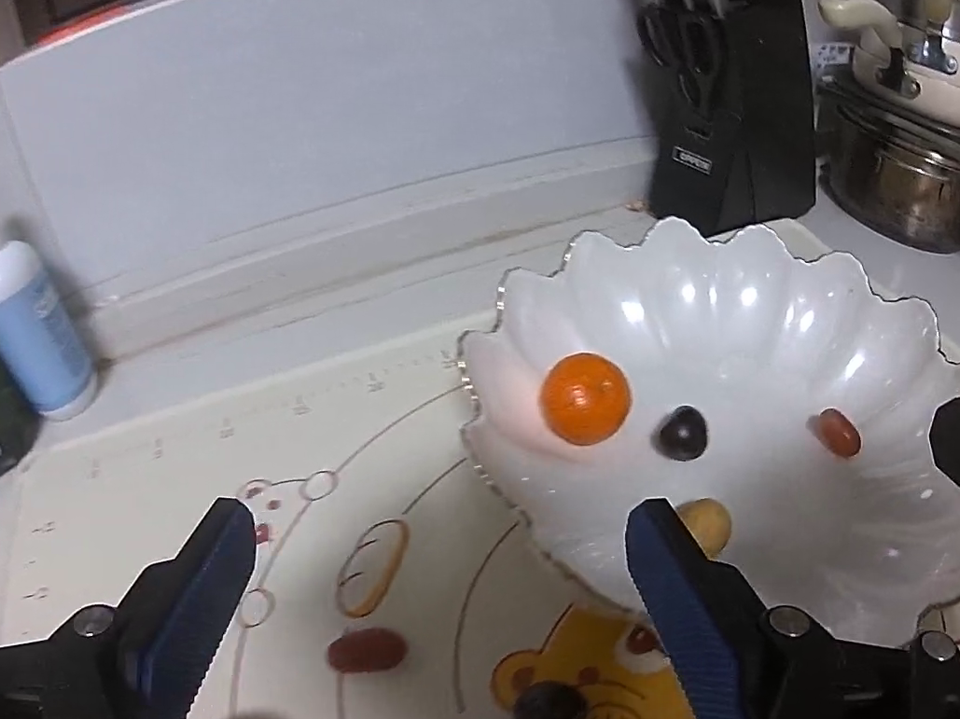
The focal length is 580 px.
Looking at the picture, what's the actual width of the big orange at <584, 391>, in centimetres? Approx. 4.6 centimetres
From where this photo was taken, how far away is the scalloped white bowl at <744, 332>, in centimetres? Approx. 33.1 centimetres
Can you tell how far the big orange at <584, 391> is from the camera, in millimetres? Approx. 275 millimetres
